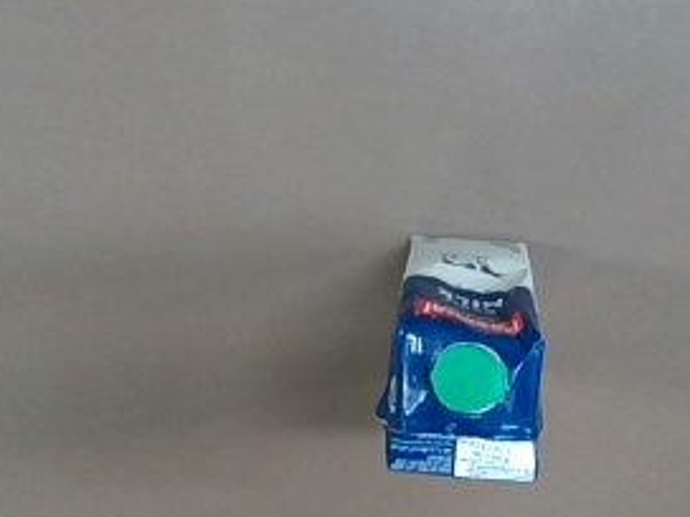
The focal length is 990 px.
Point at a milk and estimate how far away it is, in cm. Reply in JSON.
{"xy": [465, 399], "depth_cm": 45.0}
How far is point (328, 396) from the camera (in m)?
0.669
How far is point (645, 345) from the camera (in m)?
0.656
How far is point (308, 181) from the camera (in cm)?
64.6
